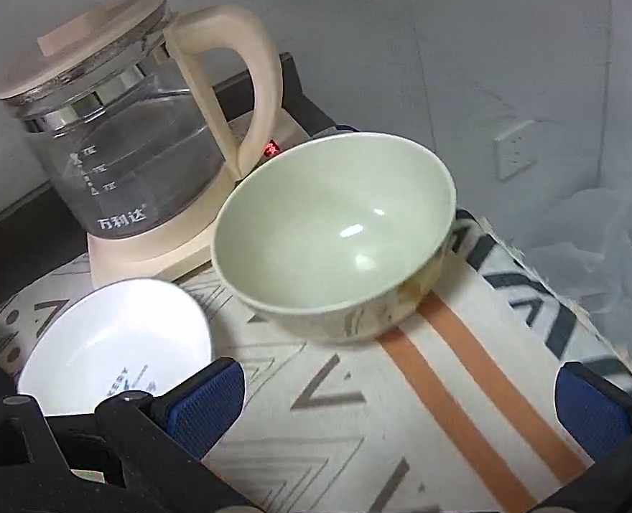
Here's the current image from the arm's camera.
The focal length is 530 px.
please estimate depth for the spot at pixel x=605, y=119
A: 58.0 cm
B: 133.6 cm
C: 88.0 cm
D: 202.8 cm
C
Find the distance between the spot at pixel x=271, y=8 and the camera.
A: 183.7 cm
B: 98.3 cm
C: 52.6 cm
C
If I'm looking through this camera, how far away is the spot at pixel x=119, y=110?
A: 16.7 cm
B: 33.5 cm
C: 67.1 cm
B
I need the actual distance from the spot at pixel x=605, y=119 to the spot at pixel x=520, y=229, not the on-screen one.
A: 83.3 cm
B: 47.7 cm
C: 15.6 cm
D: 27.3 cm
D
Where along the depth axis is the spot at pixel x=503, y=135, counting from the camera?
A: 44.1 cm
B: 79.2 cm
B
